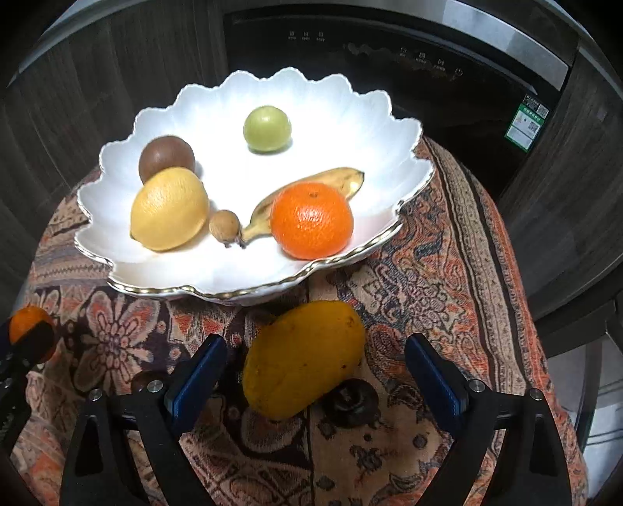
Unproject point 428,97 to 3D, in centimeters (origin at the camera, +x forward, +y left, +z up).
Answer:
(26.2, -16.9, 25.4)

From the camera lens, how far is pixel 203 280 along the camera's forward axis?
5.56 inches

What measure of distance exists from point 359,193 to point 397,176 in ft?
0.115

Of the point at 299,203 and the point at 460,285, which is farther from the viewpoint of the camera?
the point at 460,285

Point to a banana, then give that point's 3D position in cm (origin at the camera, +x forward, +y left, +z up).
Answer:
(334, 179), at (16.5, -1.4, 6.4)

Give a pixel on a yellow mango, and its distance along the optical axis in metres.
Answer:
[303, 358], 0.107 metres

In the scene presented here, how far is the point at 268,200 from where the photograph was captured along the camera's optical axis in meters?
0.157

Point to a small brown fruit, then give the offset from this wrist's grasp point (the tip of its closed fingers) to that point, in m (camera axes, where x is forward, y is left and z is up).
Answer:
[224, 227], offset (0.027, 0.063, 0.065)

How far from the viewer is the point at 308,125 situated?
0.743ft

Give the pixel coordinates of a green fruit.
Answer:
(267, 128)

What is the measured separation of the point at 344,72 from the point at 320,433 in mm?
452

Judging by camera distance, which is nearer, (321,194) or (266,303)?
(321,194)

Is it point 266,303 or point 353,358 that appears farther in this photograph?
point 266,303

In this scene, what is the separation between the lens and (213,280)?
0.463ft

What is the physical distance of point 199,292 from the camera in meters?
0.092

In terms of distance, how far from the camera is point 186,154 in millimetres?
169

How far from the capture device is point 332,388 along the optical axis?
11.1cm

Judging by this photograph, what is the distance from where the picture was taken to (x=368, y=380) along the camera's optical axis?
0.129 meters

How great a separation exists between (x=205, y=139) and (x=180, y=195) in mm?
135

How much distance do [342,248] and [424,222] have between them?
10.4cm

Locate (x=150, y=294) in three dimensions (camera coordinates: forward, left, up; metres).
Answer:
(0.087, 0.072, -0.011)

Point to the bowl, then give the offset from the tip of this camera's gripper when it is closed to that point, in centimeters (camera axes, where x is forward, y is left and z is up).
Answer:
(334, 101), offset (8.2, -2.0, 21.4)

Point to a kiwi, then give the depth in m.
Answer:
(166,157), 0.157 m
